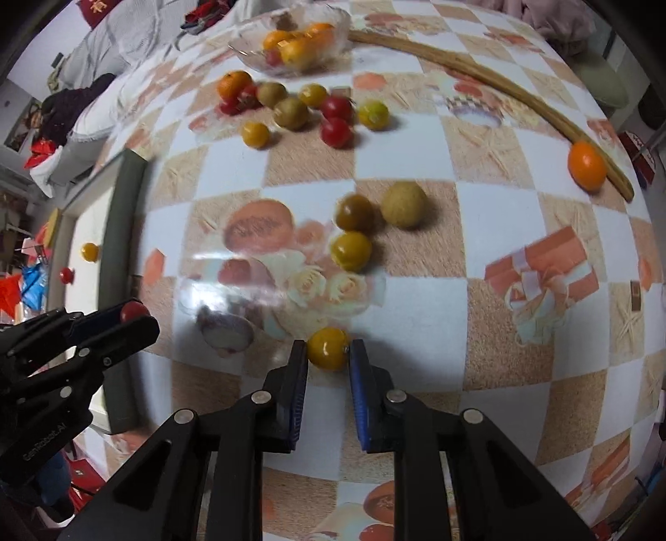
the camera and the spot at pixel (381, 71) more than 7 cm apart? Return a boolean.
true
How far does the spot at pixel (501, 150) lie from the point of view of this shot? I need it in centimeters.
13.5 cm
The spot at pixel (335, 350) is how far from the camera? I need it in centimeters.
11.6 cm
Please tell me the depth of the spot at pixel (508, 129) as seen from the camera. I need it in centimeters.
13.7 cm
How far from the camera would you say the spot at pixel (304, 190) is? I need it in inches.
6.3 in
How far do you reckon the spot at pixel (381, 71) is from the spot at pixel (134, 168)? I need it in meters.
0.272 m
